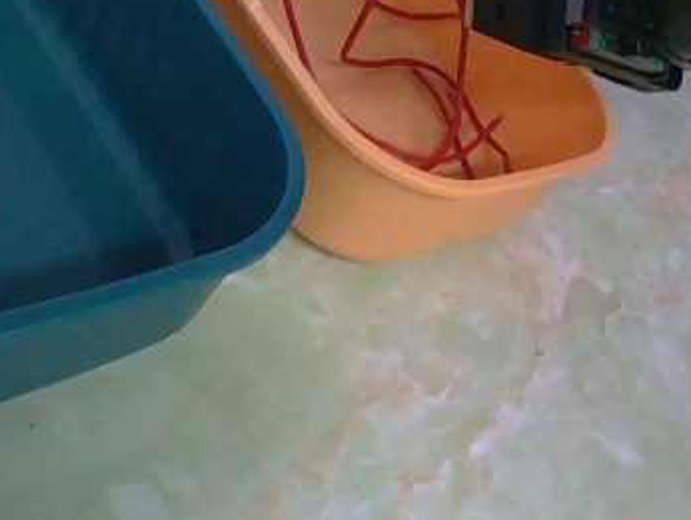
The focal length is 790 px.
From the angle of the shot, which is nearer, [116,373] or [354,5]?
[116,373]

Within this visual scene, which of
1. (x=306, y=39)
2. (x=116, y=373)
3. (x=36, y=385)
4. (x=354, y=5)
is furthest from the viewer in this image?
(x=354, y=5)

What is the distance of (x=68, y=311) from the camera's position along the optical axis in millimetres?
177

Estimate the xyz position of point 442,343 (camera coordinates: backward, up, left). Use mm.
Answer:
(-311, -33, -39)

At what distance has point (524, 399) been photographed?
0.312 meters

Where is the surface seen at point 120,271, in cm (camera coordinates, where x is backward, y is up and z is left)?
(-26.3, -0.4, 7.0)

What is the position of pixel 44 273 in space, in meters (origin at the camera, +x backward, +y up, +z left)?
(-0.252, -0.004, 0.090)

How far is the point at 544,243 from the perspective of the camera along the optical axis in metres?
0.377

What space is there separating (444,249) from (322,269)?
0.065 meters

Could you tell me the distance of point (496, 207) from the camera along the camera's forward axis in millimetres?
303

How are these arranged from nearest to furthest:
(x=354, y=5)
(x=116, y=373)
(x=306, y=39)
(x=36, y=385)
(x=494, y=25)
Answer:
1. (x=36, y=385)
2. (x=116, y=373)
3. (x=494, y=25)
4. (x=306, y=39)
5. (x=354, y=5)

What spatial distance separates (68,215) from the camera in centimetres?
26.8

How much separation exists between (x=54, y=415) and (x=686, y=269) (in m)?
0.334

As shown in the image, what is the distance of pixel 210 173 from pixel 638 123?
335 millimetres

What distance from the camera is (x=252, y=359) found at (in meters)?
0.271

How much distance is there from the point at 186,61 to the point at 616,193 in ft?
0.875

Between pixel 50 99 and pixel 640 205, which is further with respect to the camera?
pixel 640 205

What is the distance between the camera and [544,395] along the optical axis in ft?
1.043

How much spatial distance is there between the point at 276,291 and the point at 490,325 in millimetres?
95

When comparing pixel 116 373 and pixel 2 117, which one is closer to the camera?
pixel 116 373

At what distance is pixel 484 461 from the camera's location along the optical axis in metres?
0.285

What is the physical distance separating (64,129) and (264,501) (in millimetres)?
145

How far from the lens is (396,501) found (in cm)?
26.1
